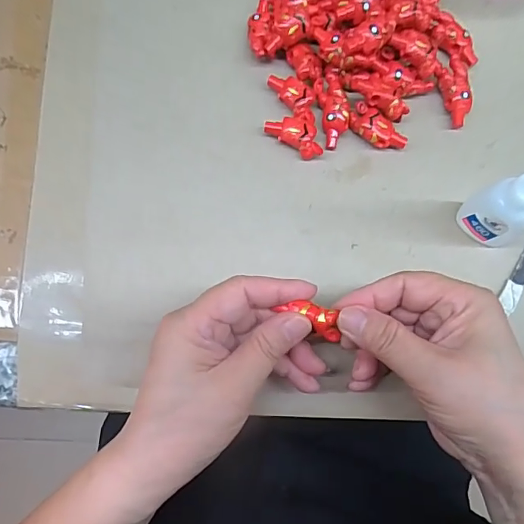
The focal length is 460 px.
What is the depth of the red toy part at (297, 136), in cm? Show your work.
Edges: (268, 120), (319, 156)
True size ≈ 3.9 cm
Size in the image = sqrt((319 - 268)^2 + (156 - 120)^2) = 62 px
Distance = focal length * true size / size in the image = 460 * 3.9 / 62 = 28.9 cm
